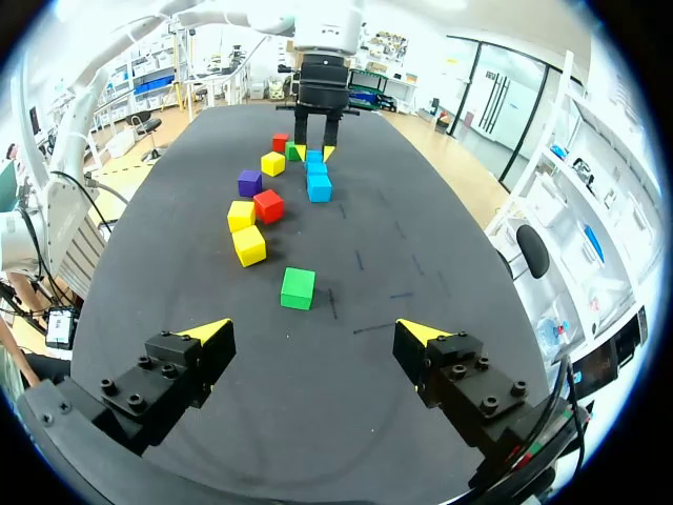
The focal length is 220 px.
The real width of the green cube at (298,281) is roughly 1.2 in.
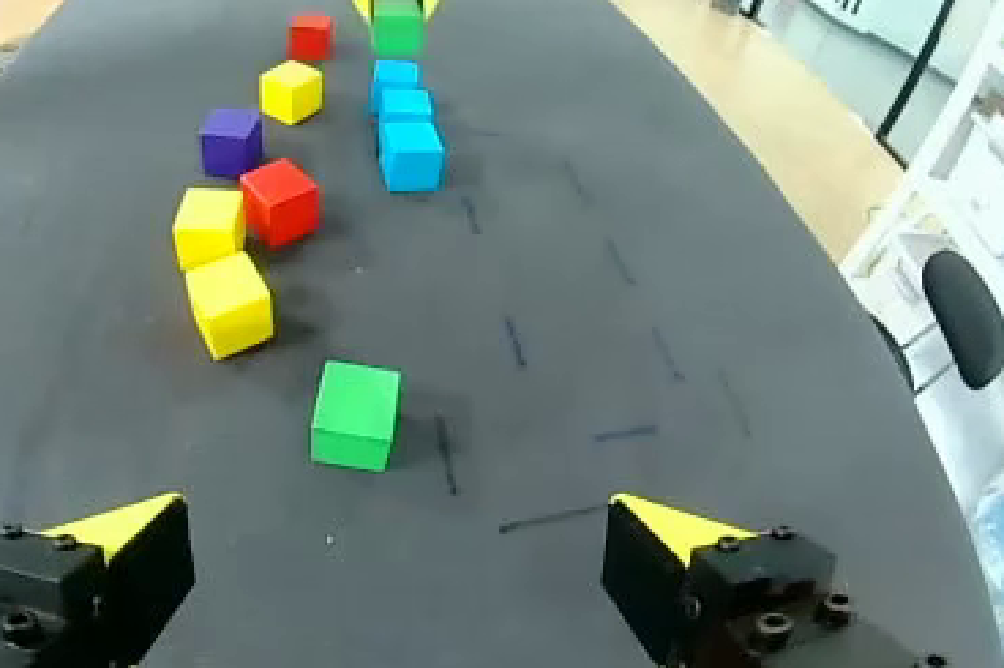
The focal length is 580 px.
The real width of the yellow cube at (227,293) is roughly 1.3 in.
